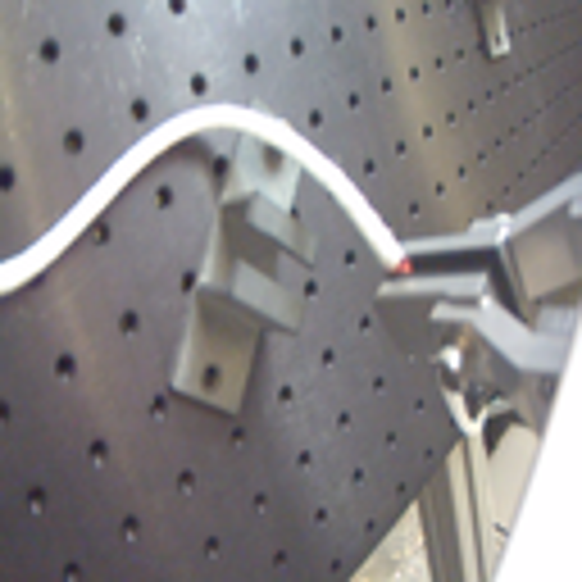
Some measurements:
Measure the straight-line distance from the surface at [302, 347] to the surface at [106, 452]. Answer in m.
=> 0.085 m
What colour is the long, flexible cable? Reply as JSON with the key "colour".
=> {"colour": "white"}
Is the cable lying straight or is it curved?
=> Curved
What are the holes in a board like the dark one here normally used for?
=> Mounting or bolting down parts
Is the surface at [334, 279] nearer to the camera than the perforated board near [138, 434], or the other way round?
=> the perforated board near [138, 434]
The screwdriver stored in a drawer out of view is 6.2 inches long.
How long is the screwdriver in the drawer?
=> The screwdriver is 6.2 inches long.
Please give distance of the perforated board near [138, 434] from the grey clip near [247, 275]. Answer in m.
=> 0.057 m
Camera distance of the surface at [84, 311] in m?
=> 0.144 m
